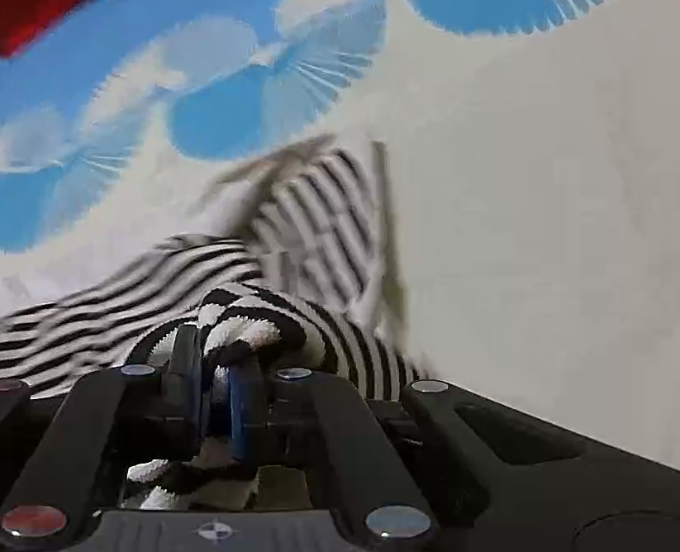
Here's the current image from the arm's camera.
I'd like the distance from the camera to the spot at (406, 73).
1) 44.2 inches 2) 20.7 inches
2) 20.7 inches
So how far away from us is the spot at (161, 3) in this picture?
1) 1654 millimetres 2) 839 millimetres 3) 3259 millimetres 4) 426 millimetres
2) 839 millimetres
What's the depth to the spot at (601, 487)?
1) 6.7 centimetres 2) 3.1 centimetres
1) 6.7 centimetres
